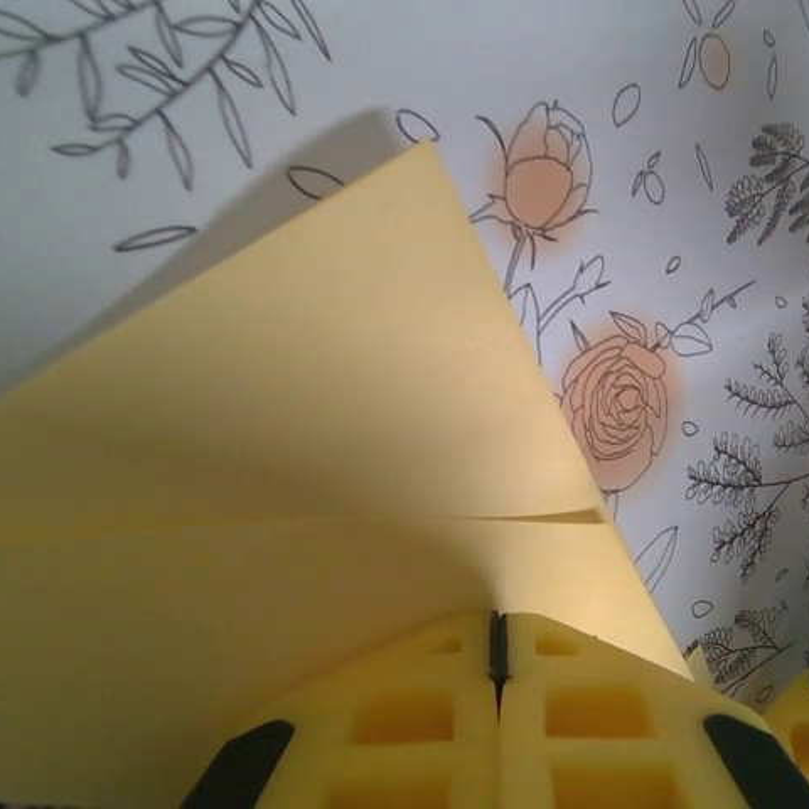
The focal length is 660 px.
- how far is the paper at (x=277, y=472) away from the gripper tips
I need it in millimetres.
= 41
